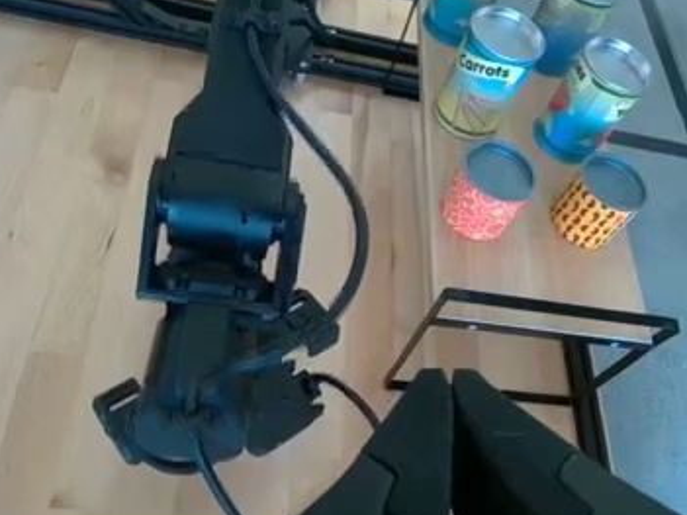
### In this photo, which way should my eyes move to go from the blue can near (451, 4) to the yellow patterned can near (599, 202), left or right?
right

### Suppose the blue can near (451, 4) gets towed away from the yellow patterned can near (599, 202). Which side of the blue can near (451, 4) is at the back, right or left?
right

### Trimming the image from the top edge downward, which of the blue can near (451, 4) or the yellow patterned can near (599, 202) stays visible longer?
the yellow patterned can

